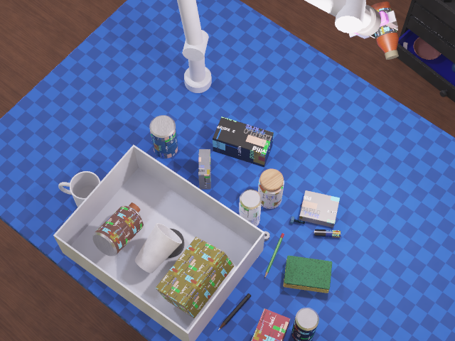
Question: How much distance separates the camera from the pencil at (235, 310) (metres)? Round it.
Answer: 1.9 m.

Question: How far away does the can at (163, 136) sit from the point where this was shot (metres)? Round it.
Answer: 2.0 m.

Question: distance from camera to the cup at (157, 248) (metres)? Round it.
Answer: 1.9 m.

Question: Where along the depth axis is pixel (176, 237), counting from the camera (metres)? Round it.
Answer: 1.9 m.

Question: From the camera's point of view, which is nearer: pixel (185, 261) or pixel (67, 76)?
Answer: Pixel (185, 261).

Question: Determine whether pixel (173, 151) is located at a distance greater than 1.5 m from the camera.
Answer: Yes.

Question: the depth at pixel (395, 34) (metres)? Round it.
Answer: 1.8 m.

